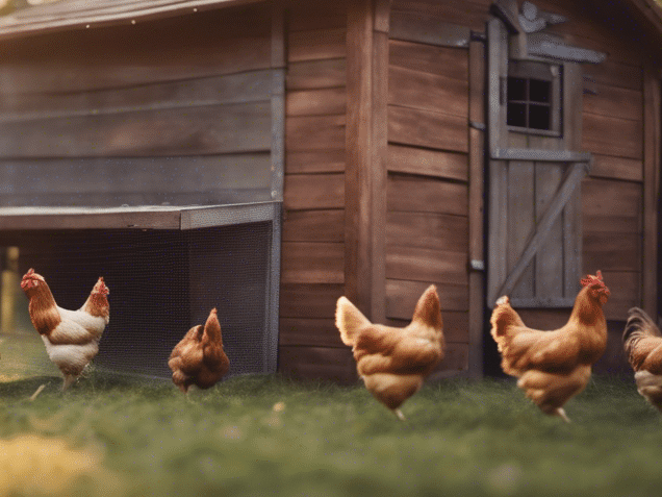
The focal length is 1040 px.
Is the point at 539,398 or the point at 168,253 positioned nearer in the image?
the point at 539,398

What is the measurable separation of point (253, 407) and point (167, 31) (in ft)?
12.3

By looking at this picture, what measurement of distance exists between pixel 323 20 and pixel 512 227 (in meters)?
2.34

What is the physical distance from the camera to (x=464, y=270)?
840 centimetres

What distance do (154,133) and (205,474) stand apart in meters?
4.91

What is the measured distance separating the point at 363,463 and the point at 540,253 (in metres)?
4.46

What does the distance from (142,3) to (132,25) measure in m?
0.22

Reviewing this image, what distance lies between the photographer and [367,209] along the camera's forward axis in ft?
24.8

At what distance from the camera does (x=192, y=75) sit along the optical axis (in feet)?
28.3

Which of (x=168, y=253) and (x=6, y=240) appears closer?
(x=168, y=253)

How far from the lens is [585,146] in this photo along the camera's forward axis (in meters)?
9.31

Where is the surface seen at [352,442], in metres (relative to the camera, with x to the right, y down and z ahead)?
(0.10, 0.99, 5.43)

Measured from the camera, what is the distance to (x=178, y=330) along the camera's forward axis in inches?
323

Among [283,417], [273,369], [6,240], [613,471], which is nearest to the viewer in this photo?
[613,471]

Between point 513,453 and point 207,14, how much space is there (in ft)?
15.8

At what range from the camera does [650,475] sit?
15.3 ft

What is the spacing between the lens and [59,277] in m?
9.13

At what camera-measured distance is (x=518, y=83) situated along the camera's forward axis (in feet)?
29.9

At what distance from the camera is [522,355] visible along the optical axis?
651 cm

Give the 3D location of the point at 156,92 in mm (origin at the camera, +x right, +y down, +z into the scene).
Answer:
(-1508, -1351, 8878)

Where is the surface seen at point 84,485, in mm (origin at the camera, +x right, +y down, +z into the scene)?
(-1000, 959, 4203)

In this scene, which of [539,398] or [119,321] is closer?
[539,398]

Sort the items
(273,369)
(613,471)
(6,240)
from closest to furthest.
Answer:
(613,471)
(273,369)
(6,240)
